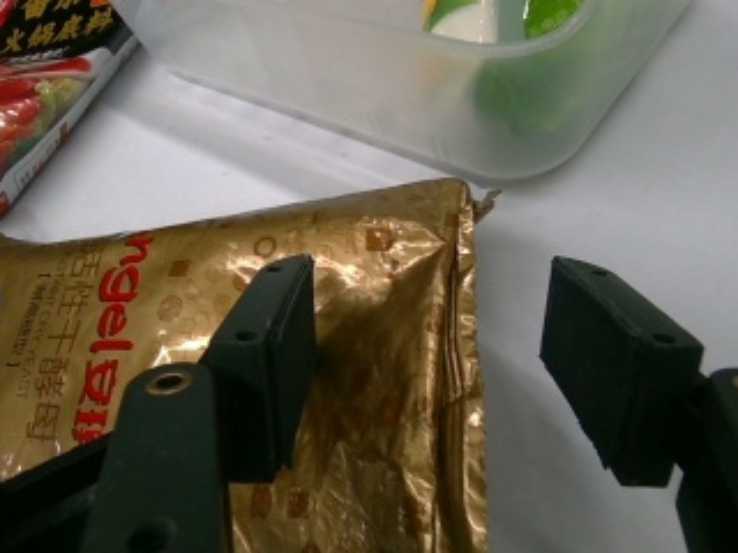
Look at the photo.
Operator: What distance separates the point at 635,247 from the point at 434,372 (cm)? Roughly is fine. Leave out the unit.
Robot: 7
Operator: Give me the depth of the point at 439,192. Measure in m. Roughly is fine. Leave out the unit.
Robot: 0.11
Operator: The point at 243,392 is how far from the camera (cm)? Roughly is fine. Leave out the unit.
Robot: 7
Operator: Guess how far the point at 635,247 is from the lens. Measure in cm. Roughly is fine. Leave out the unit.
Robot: 13
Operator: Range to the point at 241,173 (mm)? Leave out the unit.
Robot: 191
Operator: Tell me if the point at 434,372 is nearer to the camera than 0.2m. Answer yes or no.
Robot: Yes.
